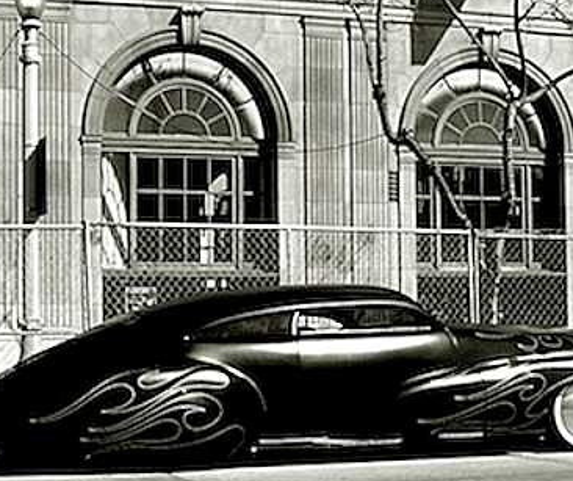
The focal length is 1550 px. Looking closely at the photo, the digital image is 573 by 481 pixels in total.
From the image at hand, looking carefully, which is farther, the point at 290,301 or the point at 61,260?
the point at 61,260

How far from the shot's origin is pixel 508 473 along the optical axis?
12.3 m

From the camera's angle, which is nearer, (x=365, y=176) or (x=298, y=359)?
(x=298, y=359)

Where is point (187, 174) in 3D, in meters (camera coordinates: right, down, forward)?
(-1.59, -1.05, 24.93)

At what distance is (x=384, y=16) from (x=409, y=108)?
5.36 ft

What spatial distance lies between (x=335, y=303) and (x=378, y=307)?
41 cm

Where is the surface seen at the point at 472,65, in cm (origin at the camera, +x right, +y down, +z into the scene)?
(324, -306, 2693)

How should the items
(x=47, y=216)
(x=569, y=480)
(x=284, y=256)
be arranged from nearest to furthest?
(x=569, y=480)
(x=284, y=256)
(x=47, y=216)

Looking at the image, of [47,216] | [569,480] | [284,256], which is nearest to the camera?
[569,480]

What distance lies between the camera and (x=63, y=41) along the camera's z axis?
2395 centimetres

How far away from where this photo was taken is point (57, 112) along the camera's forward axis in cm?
2381

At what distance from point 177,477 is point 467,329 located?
3022mm

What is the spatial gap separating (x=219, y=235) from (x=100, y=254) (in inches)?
118

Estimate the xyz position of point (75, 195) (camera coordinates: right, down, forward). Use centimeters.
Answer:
(-323, -70, 2392)

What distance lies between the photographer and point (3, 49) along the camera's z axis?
23514 millimetres

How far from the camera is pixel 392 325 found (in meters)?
13.7

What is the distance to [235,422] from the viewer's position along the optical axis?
13037 mm

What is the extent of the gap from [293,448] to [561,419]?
8.07ft

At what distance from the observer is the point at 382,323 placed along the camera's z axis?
13697mm

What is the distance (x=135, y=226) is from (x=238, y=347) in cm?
363

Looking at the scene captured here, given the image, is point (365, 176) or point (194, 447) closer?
point (194, 447)

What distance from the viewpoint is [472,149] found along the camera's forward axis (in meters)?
26.8

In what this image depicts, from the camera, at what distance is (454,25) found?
26541 millimetres
